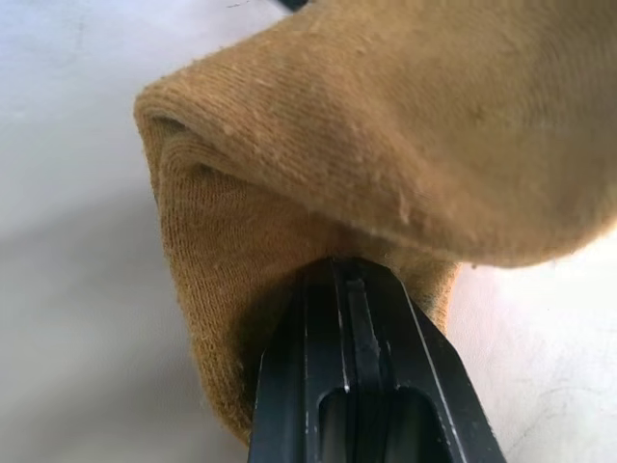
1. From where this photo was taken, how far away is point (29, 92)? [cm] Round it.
11cm
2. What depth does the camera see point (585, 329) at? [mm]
117mm
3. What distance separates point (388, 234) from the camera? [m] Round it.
0.06m
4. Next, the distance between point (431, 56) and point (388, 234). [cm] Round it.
3cm
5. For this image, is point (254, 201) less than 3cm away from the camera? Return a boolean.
false
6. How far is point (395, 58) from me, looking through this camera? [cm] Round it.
6cm
